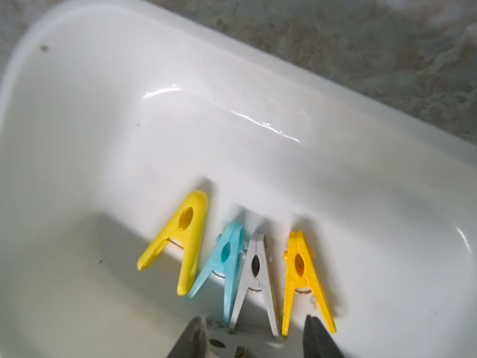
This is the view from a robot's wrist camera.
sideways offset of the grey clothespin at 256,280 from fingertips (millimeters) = right by 4
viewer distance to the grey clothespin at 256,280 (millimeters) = 157
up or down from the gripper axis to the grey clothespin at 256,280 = down
